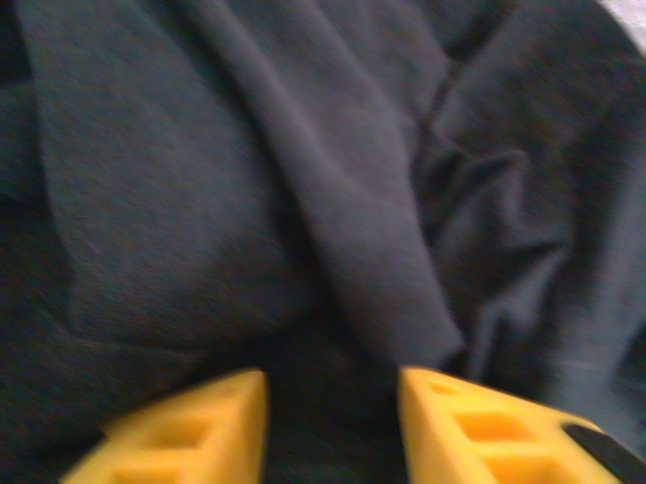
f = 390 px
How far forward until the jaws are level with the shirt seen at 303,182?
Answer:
1.7 centimeters
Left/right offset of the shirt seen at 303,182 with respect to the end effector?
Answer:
0.7 centimeters to the left
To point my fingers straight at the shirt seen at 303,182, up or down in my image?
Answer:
up
